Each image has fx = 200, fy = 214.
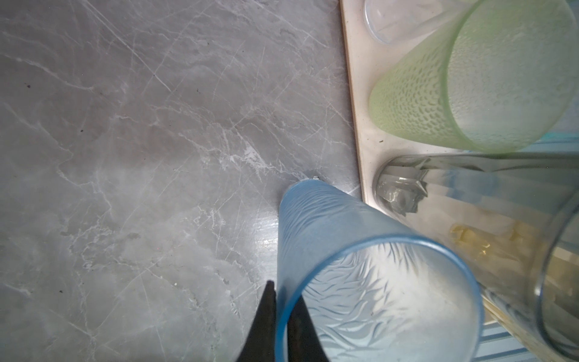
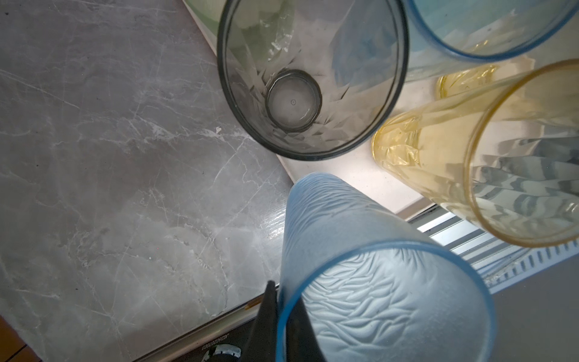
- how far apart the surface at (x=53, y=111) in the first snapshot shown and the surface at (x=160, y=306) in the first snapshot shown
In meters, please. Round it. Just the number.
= 0.20
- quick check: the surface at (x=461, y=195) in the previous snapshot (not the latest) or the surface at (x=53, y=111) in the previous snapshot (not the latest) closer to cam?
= surface at (x=461, y=195) in the previous snapshot (not the latest)
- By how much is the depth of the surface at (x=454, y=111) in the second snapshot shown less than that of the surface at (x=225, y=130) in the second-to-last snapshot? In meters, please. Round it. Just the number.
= 0.08
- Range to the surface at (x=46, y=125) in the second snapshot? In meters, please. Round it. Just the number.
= 0.23
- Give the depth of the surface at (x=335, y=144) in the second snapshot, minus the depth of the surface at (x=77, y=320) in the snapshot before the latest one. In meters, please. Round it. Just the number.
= -0.12
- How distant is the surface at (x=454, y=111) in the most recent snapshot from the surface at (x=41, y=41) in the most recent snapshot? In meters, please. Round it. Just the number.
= 0.38
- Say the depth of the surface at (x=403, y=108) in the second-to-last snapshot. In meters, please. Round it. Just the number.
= 0.13
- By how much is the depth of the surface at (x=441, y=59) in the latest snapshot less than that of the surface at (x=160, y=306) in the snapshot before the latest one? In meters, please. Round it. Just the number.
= 0.13
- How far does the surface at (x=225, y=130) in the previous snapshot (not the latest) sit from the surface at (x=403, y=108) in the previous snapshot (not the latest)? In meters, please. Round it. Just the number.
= 0.15
